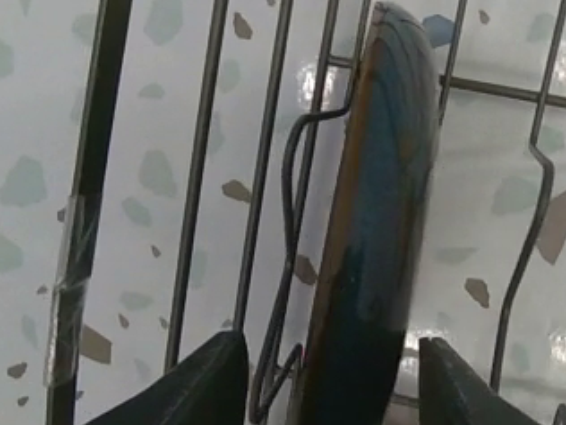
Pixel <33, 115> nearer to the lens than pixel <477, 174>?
No.
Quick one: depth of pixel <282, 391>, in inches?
Pixel <282, 391> has a depth from the camera of 10.9 in.
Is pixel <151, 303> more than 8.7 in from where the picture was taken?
Yes.
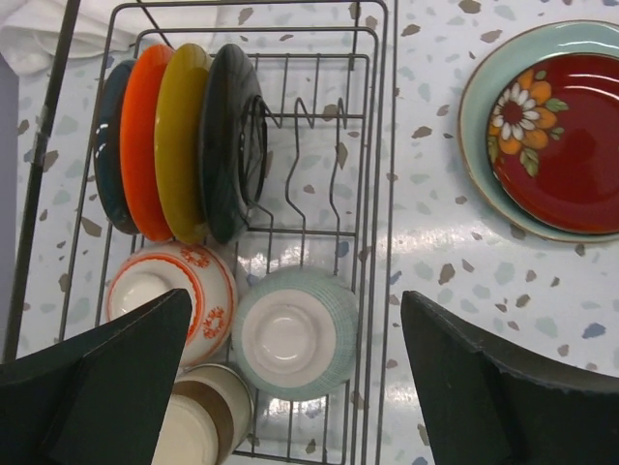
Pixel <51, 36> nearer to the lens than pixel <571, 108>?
No.
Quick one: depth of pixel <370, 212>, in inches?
Pixel <370, 212> has a depth from the camera of 13.9 in.
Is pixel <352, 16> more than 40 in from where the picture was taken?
No.
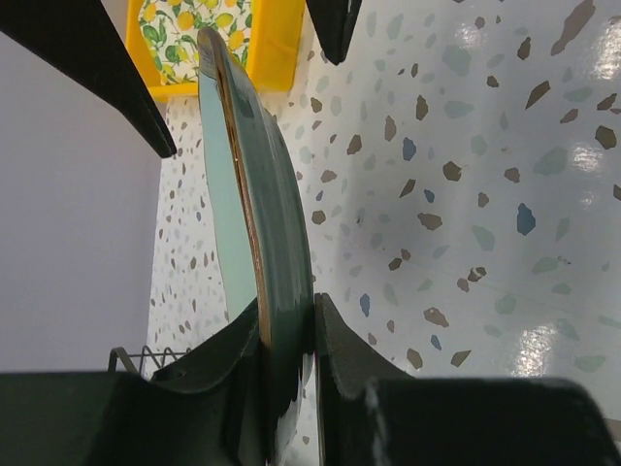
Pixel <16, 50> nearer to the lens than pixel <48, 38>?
No.
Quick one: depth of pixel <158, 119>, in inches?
Pixel <158, 119> has a depth from the camera of 4.7 in.
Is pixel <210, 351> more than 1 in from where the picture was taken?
Yes.
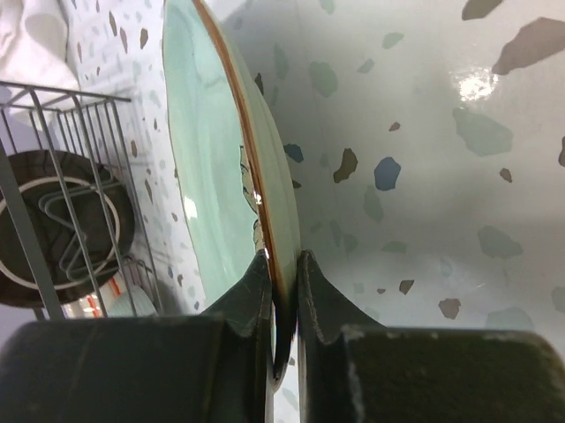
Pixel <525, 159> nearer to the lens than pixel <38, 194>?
Yes.
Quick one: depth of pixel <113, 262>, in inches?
Pixel <113, 262> has a depth from the camera of 15.0 in.
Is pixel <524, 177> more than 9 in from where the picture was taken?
No.
